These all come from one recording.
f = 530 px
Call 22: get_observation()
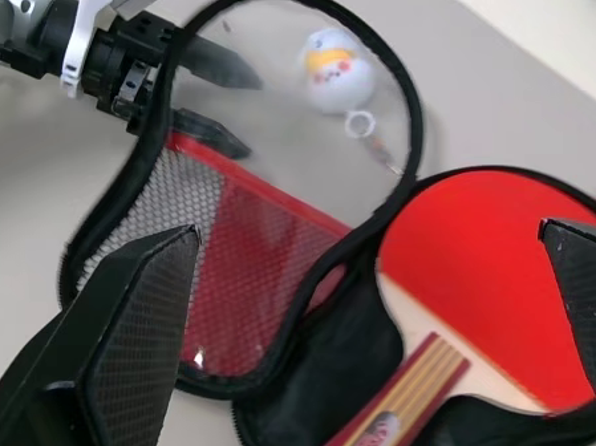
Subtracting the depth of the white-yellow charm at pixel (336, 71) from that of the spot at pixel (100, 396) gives -36.0cm.
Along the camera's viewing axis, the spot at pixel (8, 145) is 34.7cm out.
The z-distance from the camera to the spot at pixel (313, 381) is 26.5cm.
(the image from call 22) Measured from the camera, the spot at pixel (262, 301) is 29.0cm away.
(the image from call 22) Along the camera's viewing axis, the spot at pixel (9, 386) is 6.2cm out.
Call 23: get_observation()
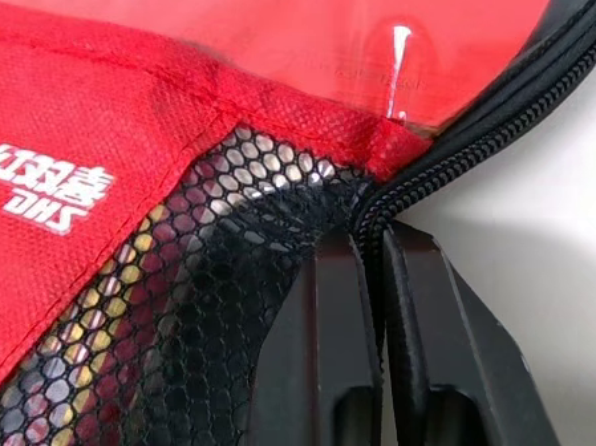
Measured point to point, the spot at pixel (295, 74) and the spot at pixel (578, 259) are 6.7cm apart.
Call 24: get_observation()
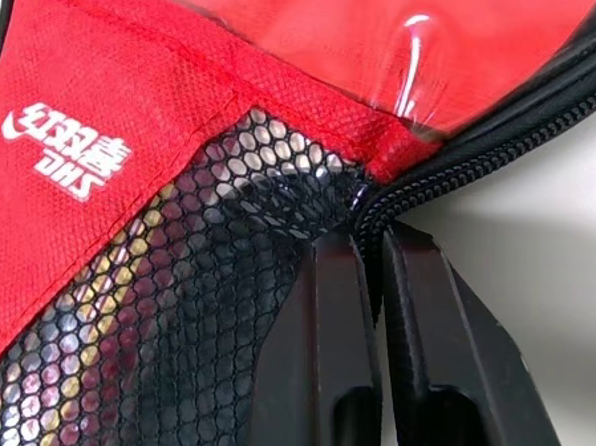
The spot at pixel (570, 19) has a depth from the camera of 8.5cm.
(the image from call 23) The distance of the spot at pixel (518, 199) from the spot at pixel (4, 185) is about 11.0cm.
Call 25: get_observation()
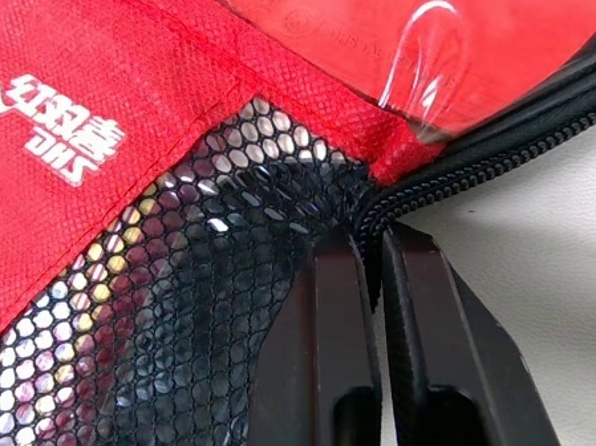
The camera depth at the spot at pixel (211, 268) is 10.4cm.
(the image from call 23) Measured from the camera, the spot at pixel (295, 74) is 10.5cm away.
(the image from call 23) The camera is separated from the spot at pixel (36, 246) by 10.6cm.
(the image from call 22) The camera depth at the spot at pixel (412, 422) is 25.9cm.
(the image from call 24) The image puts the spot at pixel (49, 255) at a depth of 11.3cm.
